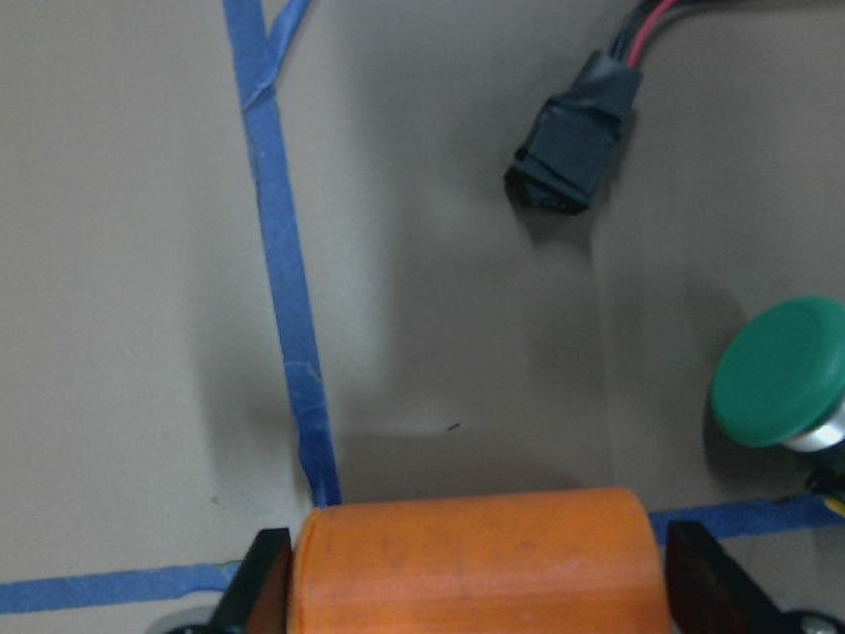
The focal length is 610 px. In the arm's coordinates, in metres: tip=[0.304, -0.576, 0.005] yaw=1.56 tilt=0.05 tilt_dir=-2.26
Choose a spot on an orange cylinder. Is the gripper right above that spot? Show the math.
Orange cylinder: pixel (535, 562)
Going straight down, the gripper lands at: (473, 539)
Offset right in the picture ≈ 0.012 m
Offset up in the picture ≈ 0.009 m (measured in the arm's xy plane; from this camera angle, the point appears below the landing spot)
Picture right, in the arm's axes = (cos(yaw), sin(yaw)) = (cos(1.56), sin(1.56)) = (0.011, 1.000)
Picture up, in the arm's axes = (-sin(yaw), cos(yaw)) = (-1.000, 0.011)
Move = offset right · picture right + offset up · picture up = 0.012 · (0.011, 1.000) + 0.009 · (-1.000, 0.011) = (-0.009, 0.012) m
Target = tip + move = (0.304, -0.576) + (-0.009, 0.012) = (0.295, -0.564) m
Distance to move = √((-0.009)² + 0.012²) = 0.015 m
Lined up (within 0.02 m)? 0.015 < 0.02, so yes
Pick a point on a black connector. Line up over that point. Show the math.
Black connector: pixel (561, 161)
Going straight down, the gripper lands at: (473, 539)
Offset right in the picture ≈ 0.021 m
Offset up in the picture ≈ 0.095 m
Picture right, in the arm's axes = (cos(yaw), sin(yaw)) = (cos(1.56), sin(1.56)) = (0.011, 1.000)
Picture up, in the arm's axes = (-sin(yaw), cos(yaw)) = (-1.000, 0.011)
Move = offset right · picture right + offset up · picture up = 0.021 · (0.011, 1.000) + 0.095 · (-1.000, 0.011) = (-0.095, 0.022) m
Target = tip + move = (0.304, -0.576) + (-0.095, 0.022) = (0.209, -0.554) m
Distance to move = √((-0.095)² + 0.022²) = 0.098 m
Lined up before the move (within 0.02 m)? 0.098 ≥ 0.02, so no
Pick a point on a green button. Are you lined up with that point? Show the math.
Green button: pixel (779, 382)
Going straight down, the gripper lands at: (473, 539)
Offset right in the picture ≈ 0.068 m
Offset up in the picture ≈ 0.045 m
Picture right, in the arm's axes = (cos(yaw), sin(yaw)) = (cos(1.56), sin(1.56)) = (0.011, 1.000)
Picture up, in the arm's axes = (-sin(yaw), cos(yaw)) = (-1.000, 0.011)
Move = offset right · picture right + offset up · picture up = 0.068 · (0.011, 1.000) + 0.045 · (-1.000, 0.011) = (-0.044, 0.068) m
Target = tip + move = (0.304, -0.576) + (-0.044, 0.068) = (0.260, -0.508) m
Distance to move = √((-0.044)² + 0.068²) = 0.081 m
Lined up (within 0.02 m)? 0.081 ≥ 0.02, so no
